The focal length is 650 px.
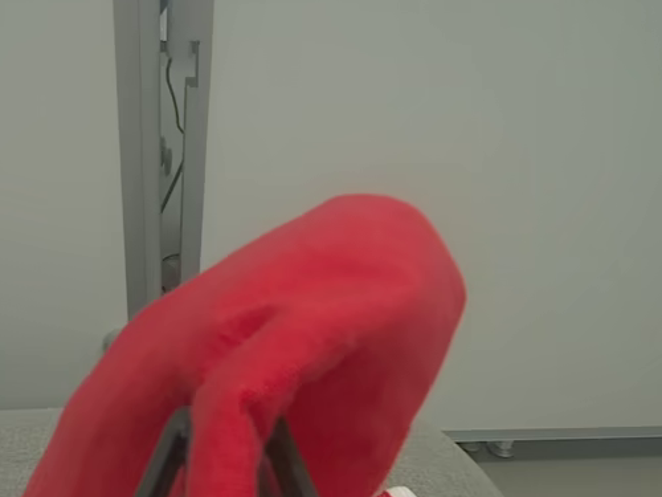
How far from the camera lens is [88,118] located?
51.9cm

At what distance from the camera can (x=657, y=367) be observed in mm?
736

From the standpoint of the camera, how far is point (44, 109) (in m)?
0.51

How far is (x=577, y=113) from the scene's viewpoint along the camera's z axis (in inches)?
23.69

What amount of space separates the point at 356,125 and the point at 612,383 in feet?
1.33

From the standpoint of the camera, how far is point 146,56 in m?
0.52

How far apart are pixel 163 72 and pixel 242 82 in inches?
2.48

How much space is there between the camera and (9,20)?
18.91 inches

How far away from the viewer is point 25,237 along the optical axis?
1.776 feet

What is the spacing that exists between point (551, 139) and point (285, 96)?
0.23m

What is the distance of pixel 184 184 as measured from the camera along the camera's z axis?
563mm

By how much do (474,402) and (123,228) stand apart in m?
0.42

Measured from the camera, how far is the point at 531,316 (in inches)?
27.05

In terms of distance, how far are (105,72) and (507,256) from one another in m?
0.39

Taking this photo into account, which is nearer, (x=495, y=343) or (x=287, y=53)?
(x=287, y=53)

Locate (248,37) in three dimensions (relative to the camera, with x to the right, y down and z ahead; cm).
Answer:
(-6.6, -15.9, 53.2)

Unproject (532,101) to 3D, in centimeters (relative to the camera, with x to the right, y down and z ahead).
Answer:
(15.9, -11.5, 59.2)

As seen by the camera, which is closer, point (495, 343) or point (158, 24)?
point (158, 24)

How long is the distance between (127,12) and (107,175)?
12.3 cm

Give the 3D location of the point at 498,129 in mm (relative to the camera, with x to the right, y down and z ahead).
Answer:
(135, -95, 597)

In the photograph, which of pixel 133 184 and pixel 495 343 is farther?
pixel 495 343
